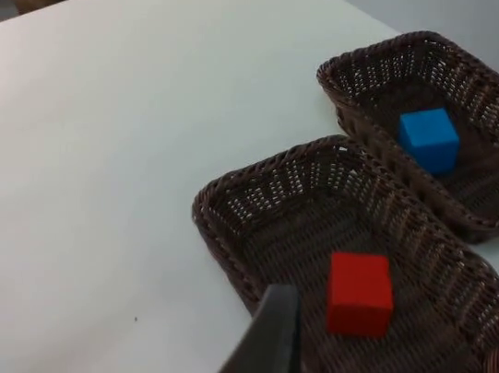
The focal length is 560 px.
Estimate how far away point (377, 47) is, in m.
0.690
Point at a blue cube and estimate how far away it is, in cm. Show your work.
Position in the image: (429, 137)
Endpoints: (402, 145), (459, 138)
Size in the image = √((459 - 402)² + (145 - 138)²) = 57 px
Real size ≈ 5.8 cm
Depth = focal length · real size / size in the image = 560 · 5.8 / 57 = 57.0 cm
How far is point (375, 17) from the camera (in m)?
0.863
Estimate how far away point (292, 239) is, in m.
0.548
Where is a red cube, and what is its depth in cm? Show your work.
Position in the image: (360, 281)
Endpoints: (357, 335), (363, 254)
Size in the image = √((363 - 357)² + (335 - 254)²) = 81 px
Real size ≈ 6.8 cm
Depth = focal length · real size / size in the image = 560 · 6.8 / 81 = 47.0 cm
